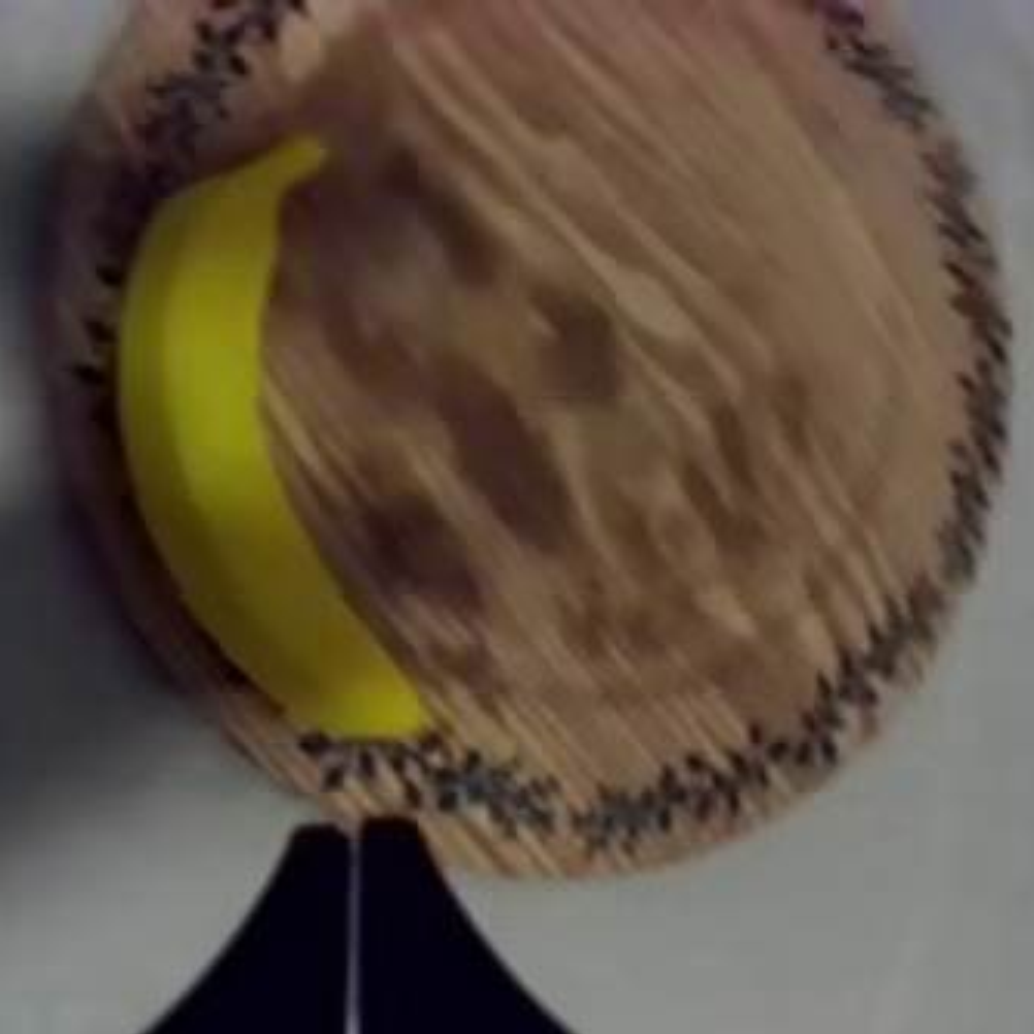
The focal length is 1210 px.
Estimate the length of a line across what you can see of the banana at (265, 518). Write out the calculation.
Physical span: about 12.6 cm
Endpoints: (203, 183), (305, 728)
Apparent span = sqrt((305 - 203)^2 + (728 - 183)^2) = 554 px
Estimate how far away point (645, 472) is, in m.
0.326
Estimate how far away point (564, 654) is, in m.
0.322
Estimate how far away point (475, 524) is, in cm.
31.2
